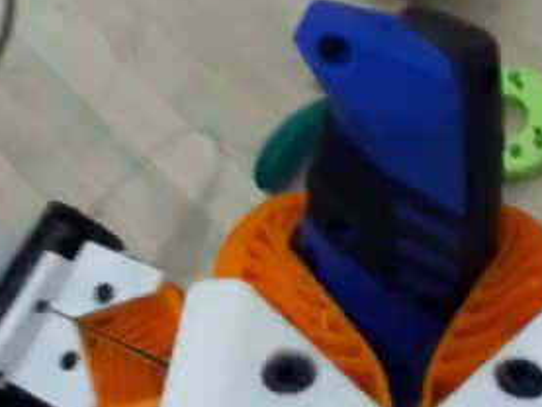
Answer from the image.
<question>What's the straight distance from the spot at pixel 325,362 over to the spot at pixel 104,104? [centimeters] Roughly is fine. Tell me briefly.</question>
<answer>~61 centimetres</answer>
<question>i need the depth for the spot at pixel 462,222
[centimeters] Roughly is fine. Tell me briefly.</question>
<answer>The depth is 14 centimetres.</answer>
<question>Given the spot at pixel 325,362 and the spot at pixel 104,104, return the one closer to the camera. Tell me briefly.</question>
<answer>The spot at pixel 325,362 is in front.</answer>
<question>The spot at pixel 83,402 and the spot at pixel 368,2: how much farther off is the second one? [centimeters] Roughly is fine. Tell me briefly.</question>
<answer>Estimated 24 centimetres.</answer>
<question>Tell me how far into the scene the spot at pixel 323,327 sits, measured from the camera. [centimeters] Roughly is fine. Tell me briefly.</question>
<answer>The depth is 13 centimetres.</answer>
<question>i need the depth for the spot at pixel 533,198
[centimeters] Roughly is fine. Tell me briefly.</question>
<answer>Somewhere near 50 centimetres.</answer>
